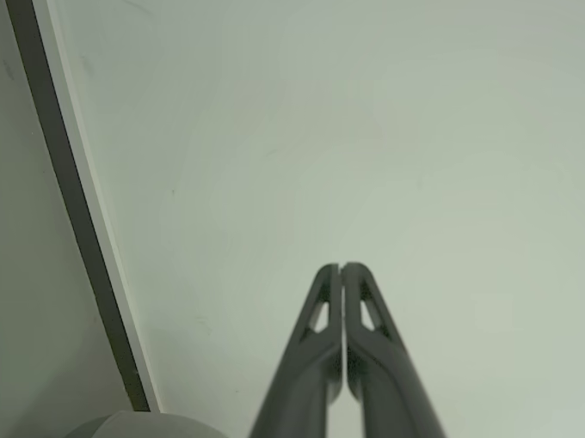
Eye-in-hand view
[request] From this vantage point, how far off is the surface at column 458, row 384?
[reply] 82.7 centimetres
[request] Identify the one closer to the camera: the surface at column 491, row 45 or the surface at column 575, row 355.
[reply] The surface at column 491, row 45
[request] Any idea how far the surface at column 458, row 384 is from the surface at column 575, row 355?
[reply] 23.8 centimetres
